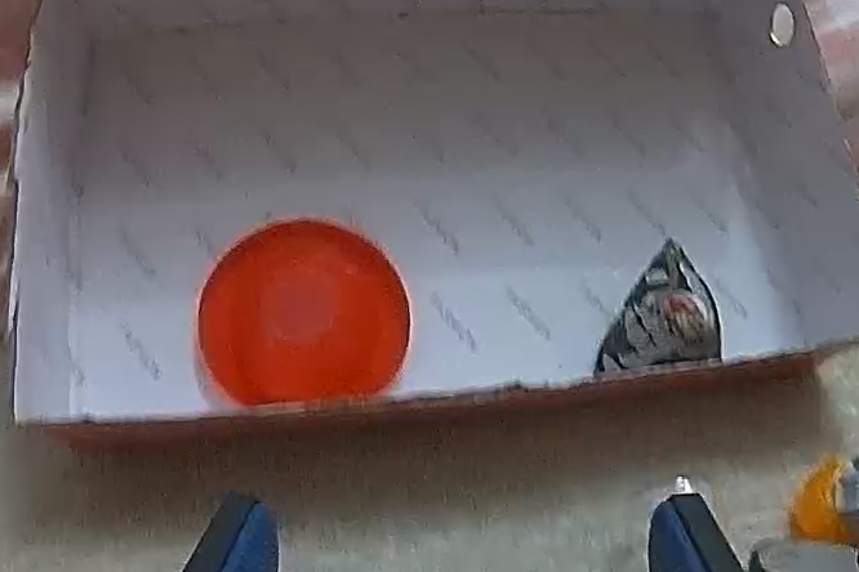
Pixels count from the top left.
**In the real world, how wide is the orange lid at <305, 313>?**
7.1 cm

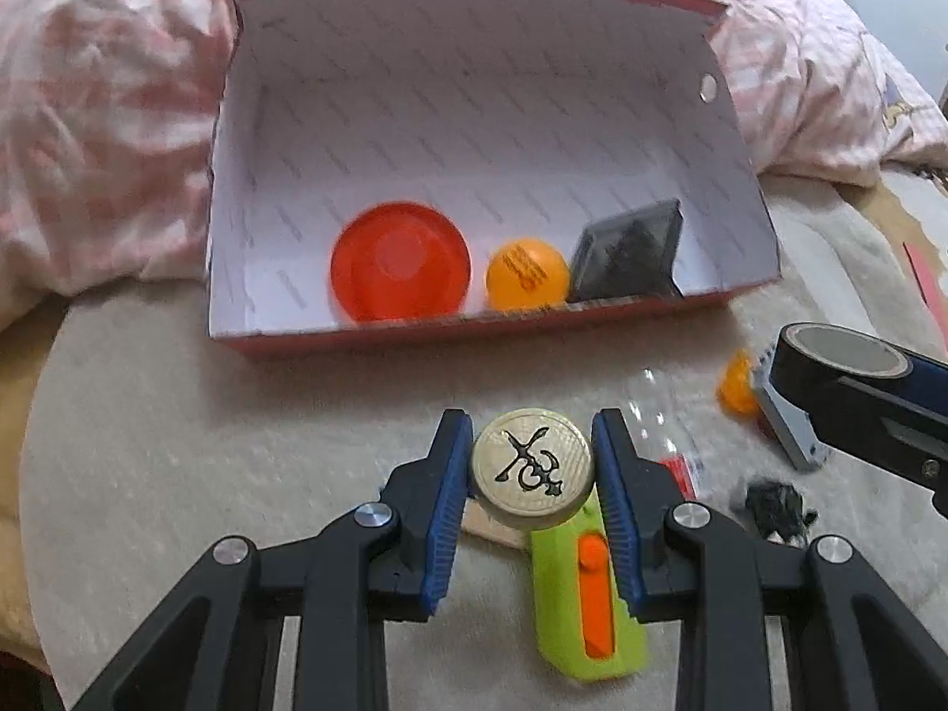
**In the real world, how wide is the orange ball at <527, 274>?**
3.8 cm

